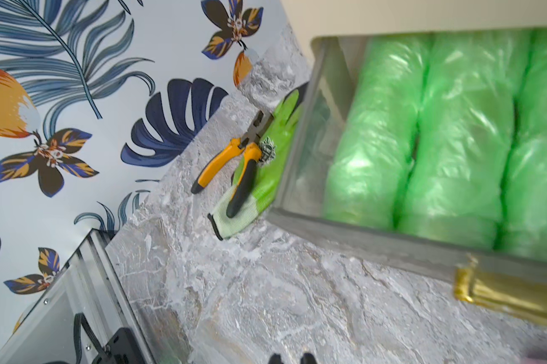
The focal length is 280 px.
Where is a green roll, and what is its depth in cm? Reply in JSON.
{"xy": [371, 165], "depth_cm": 12.4}
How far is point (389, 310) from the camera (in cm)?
27.8
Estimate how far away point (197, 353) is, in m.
0.34
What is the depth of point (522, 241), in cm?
9.8
